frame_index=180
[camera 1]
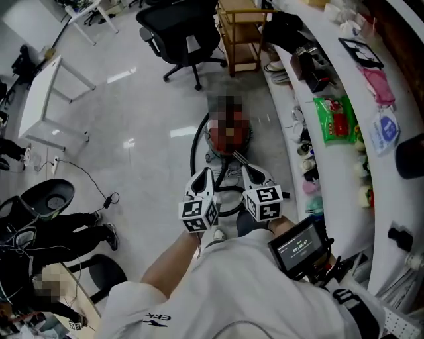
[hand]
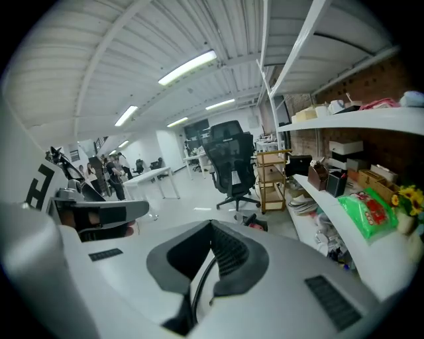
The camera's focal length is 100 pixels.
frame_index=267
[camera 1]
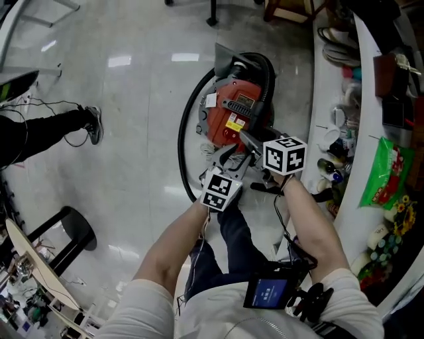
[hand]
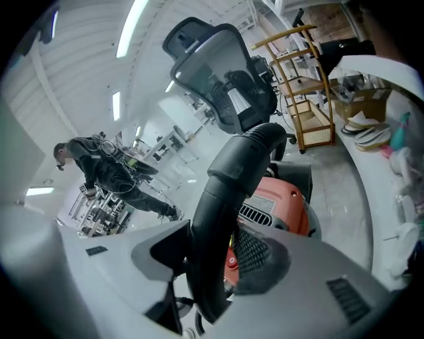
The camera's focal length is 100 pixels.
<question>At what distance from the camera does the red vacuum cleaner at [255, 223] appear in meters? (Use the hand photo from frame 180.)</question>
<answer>0.62</answer>
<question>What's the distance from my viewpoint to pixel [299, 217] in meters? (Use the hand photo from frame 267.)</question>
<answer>0.14</answer>
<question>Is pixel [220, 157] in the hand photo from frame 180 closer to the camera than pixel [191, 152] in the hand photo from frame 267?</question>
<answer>Yes.</answer>
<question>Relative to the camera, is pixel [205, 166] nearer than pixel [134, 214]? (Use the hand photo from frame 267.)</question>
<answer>Yes.</answer>
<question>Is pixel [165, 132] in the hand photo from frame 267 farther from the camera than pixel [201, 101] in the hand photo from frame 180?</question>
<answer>Yes.</answer>
